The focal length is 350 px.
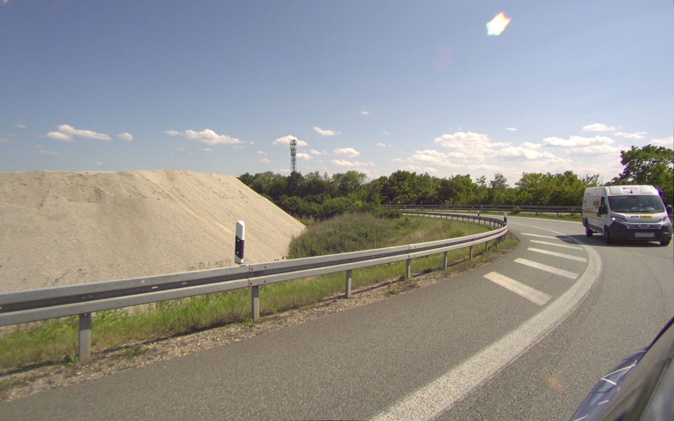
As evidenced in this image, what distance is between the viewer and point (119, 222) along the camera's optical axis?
25.6 metres

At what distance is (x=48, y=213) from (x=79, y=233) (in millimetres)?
2822

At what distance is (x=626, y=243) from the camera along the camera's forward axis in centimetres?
1420

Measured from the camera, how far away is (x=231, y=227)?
3485 cm

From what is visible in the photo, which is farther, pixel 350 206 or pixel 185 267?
pixel 350 206

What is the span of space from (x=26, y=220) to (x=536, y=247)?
96.9 feet

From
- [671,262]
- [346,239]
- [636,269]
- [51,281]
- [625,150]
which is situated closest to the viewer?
[636,269]

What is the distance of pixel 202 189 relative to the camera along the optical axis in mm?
39684

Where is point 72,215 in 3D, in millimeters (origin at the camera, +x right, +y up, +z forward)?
(-18184, -597, 24374)

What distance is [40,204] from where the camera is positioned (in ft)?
80.3

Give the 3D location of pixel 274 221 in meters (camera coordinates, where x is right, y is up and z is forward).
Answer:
(-7.92, -1.95, 47.43)

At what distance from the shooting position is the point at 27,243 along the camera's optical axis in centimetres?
2157

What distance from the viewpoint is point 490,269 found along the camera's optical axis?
29.0 feet

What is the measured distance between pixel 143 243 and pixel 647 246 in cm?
2792

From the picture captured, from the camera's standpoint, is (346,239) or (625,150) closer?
(346,239)

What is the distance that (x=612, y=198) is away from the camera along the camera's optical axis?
15.6 metres

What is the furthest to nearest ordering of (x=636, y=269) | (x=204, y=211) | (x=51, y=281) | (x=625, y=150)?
(x=625, y=150) → (x=204, y=211) → (x=51, y=281) → (x=636, y=269)

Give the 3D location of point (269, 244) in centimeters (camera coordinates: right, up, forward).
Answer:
(-671, -386, 3722)

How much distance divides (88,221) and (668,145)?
6791 centimetres

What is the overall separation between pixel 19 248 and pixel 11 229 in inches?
76.7

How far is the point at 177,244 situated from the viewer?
26.5 m

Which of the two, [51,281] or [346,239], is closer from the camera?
[51,281]

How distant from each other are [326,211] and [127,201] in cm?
3650
